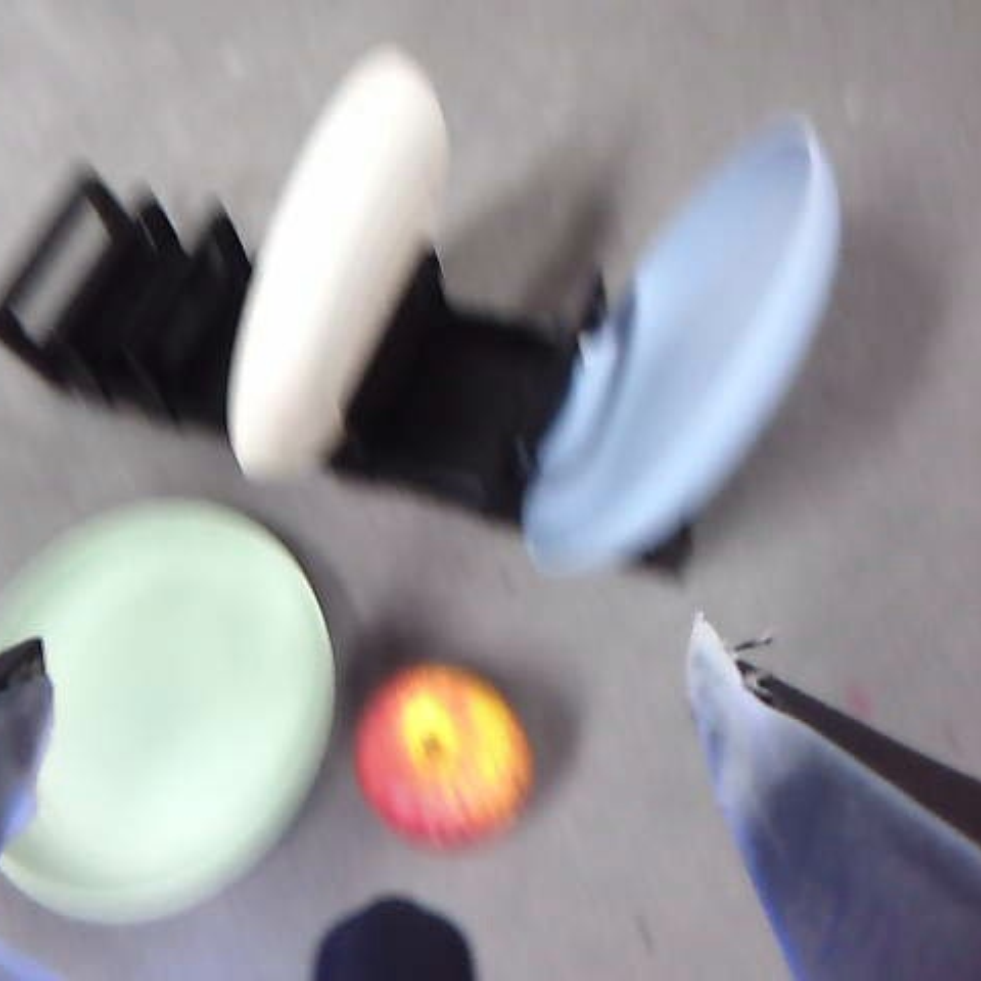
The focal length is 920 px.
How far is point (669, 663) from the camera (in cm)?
41.9
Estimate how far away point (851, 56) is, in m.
0.53
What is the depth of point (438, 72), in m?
0.62
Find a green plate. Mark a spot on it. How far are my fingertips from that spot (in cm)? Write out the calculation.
Where the fingertips would meet: at (379, 665), depth ≈ 13.4 cm
Green plate: at (174, 614), depth ≈ 49.6 cm
Ahead = object depth - fingertip depth = 49.6 - 13.4 = 36.2 cm
Right of the fingertips ≈ -11.0 cm
Down from the fingertips ≈ 4.2 cm
Total distance = sqrt(ahead^2 + right^2 + down^2) = sqrt(36.2^2 + (-11.0)^2 + 4.2^2) = 38.1 cm
